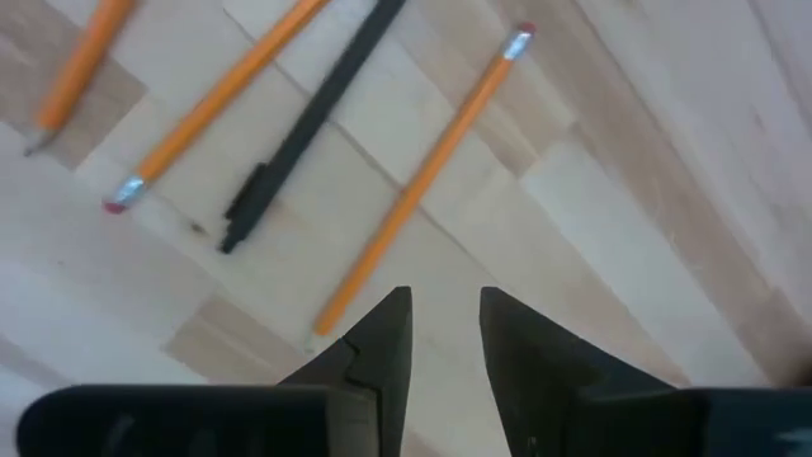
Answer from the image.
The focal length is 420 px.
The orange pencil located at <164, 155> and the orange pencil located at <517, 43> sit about 16.2 cm from each other.
